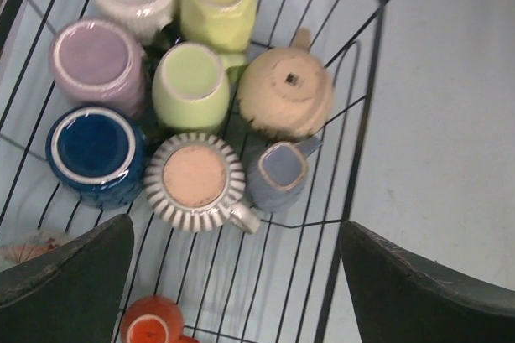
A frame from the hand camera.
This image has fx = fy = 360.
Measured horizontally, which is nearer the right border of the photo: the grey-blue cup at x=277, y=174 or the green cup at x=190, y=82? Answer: the grey-blue cup
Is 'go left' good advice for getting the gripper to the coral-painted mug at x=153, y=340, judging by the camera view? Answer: yes
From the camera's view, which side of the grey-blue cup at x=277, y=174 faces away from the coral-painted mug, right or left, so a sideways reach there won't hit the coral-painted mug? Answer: right
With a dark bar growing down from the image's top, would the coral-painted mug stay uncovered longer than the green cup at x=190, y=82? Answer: yes
